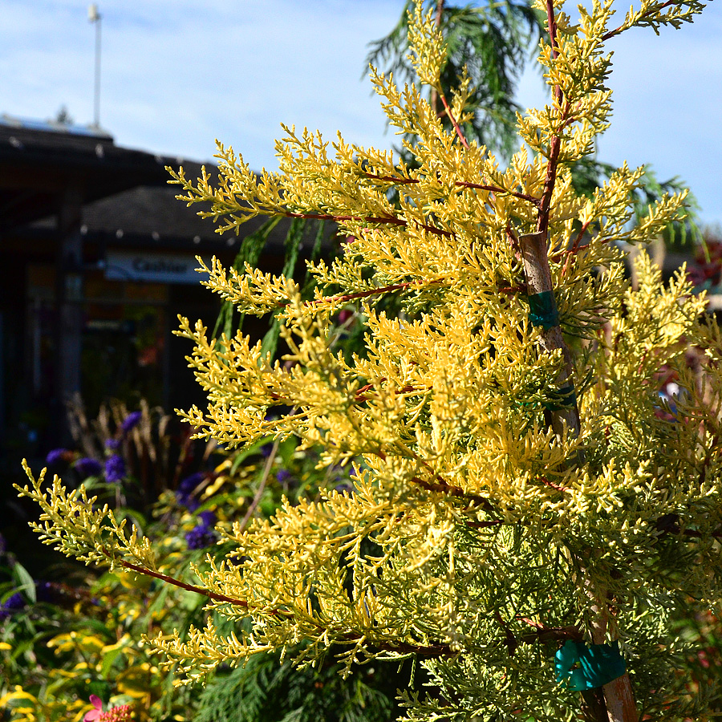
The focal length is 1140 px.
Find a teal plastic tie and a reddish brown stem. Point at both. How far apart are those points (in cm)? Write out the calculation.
Teal plastic tie: at (588, 665), depth ~ 93.7 cm
Reddish brown stem: at (460, 184), depth ~ 93.9 cm
Gap across the image ~ 40.8 cm
Depth gap = 93.9 - 93.7 = 0.2 cm
Distance = sqrt(gap across the image**2 + depth gap**2) = sqrt(40.8**2 + 0.2**2) = 40.8 cm
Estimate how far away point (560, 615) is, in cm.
100.0
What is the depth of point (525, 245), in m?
0.955
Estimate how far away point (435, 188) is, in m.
0.932
